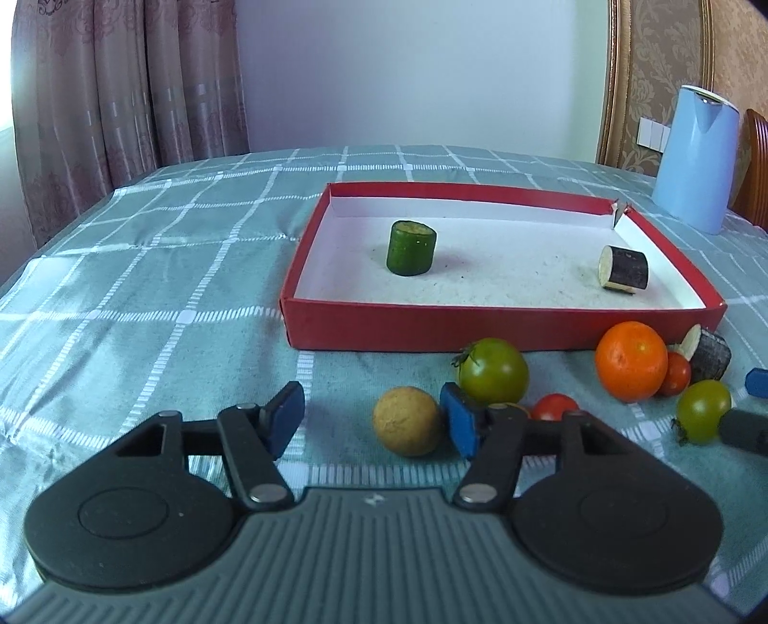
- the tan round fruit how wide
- 2.7 centimeters
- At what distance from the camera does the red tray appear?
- 25.4 centimeters
